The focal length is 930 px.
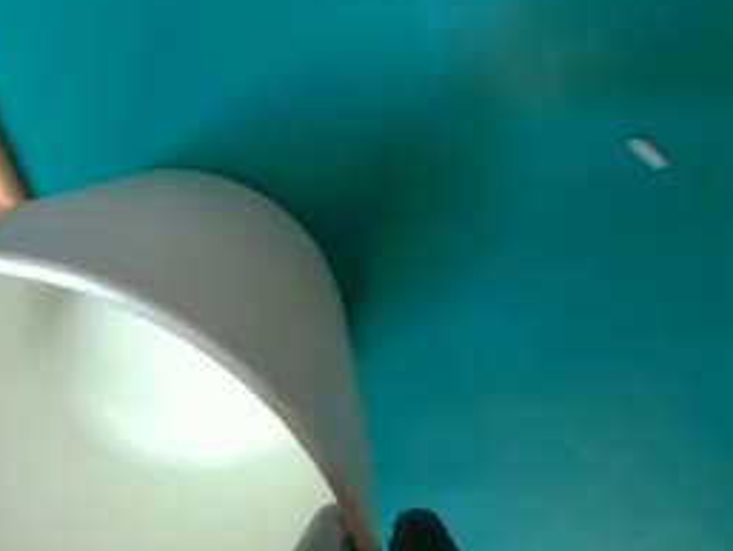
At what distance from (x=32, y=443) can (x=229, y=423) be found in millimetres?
32

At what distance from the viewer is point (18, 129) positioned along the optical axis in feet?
0.576

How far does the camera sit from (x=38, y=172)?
17.8cm

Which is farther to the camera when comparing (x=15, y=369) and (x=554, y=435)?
(x=554, y=435)

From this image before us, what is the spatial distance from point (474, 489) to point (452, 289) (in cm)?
3.8

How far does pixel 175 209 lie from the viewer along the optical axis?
0.394 ft

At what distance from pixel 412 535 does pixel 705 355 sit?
0.081m

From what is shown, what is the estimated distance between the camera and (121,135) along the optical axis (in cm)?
17.0

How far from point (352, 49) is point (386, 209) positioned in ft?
0.090

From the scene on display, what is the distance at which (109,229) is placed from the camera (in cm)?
9.8

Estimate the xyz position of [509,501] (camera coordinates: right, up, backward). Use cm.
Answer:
(2.5, -4.0, -16.7)

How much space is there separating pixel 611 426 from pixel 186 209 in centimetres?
8.1

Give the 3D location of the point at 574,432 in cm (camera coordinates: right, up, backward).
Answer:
(3.6, -2.7, -16.0)

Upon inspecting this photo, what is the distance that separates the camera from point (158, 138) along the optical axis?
16.8 cm

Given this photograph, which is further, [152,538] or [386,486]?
[386,486]

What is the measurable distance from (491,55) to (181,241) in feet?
0.216

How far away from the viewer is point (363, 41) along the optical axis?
0.151 metres

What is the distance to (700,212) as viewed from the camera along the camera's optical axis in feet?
0.468

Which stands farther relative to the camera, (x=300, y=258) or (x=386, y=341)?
(x=386, y=341)

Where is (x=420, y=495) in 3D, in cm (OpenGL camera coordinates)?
(1.0, -4.0, -17.3)

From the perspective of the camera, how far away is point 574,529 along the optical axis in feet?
0.542
